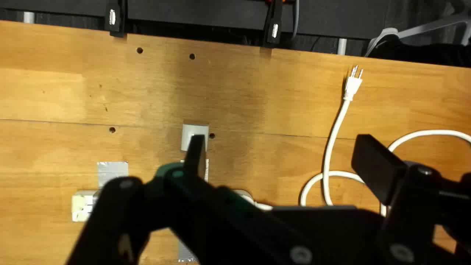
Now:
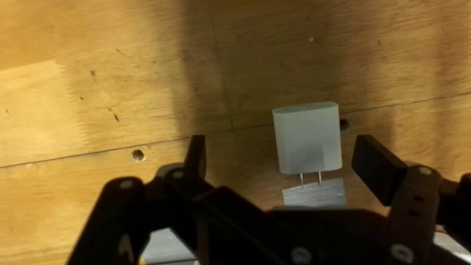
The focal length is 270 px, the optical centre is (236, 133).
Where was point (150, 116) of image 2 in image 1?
[124, 112]
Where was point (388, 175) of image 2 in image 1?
on the gripper
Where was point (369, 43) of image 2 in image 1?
[227, 105]
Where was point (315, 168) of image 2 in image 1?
hidden
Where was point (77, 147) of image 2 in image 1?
[79, 119]
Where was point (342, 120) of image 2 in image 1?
[211, 133]
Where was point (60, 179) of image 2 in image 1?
[62, 134]
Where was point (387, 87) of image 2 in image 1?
[231, 124]
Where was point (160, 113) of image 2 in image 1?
[130, 112]
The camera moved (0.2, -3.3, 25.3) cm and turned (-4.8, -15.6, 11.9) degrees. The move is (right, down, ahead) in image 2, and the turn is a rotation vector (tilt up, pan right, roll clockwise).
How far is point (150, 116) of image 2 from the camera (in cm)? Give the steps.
Same point in image 1: (124, 112)
Lens distortion: small
Corrected for the turn = (124, 112) rotated by (4.8, 15.6, -11.9) degrees = (198, 106)
Disparity in x = 198 - 150 = 48 px
Pixels from centre = 198 - 236 = -38 px
Depth = (focal length * move right - pixels from centre * move ahead) / disparity = (270 * 0.2 - (-38) * 25.3) / 48 = (54 - (-961.4)) / 48 = 1015.4 / 48 = 21.2 cm
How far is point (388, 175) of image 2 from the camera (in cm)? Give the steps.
Same point in image 1: it moves with the camera, so can't triangulate
Estimated depth ~ 12.8 cm
